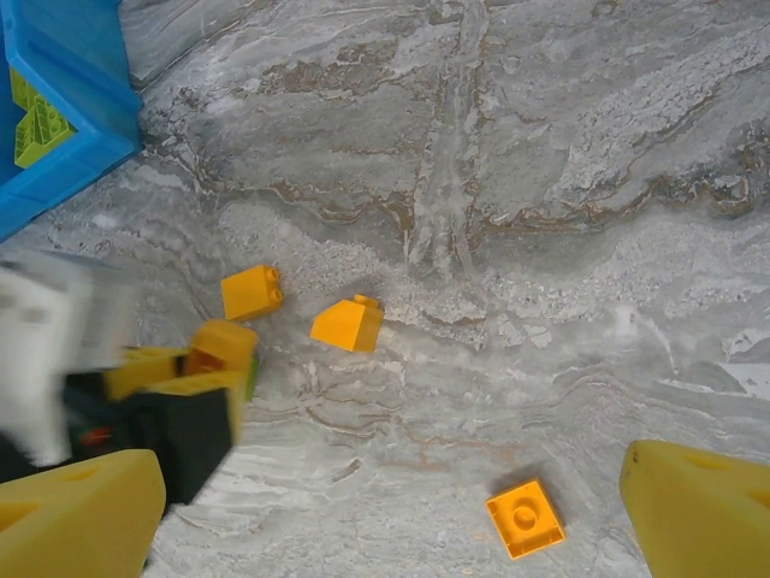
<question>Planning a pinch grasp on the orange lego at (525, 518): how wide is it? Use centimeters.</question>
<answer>3.2 cm</answer>
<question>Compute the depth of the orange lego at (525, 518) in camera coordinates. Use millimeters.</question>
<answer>251 mm</answer>
